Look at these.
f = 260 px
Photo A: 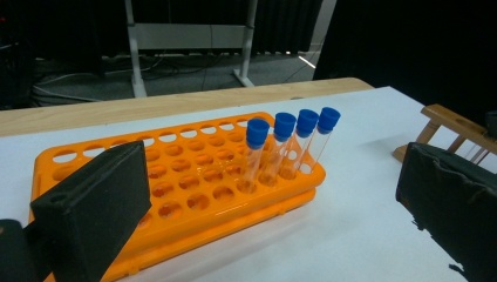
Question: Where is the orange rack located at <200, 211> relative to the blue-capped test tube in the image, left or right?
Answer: left

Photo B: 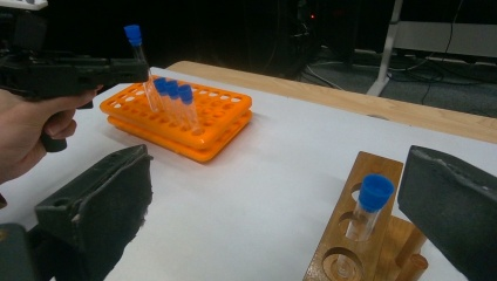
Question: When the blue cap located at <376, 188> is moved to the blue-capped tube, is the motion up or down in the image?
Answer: up

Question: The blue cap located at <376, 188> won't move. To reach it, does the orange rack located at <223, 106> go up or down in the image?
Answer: down

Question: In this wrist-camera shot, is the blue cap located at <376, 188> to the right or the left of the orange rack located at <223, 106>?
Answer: right

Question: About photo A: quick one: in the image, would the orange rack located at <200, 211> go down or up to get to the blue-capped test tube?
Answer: up

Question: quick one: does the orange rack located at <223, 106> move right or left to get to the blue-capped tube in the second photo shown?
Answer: left

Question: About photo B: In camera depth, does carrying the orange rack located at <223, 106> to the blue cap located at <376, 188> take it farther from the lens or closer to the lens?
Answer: closer

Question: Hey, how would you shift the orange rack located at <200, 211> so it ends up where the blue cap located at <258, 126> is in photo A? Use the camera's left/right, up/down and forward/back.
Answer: 4.5cm to the right; 6.6cm up; 1.5cm back

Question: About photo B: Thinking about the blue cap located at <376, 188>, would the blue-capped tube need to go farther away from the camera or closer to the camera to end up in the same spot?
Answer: closer

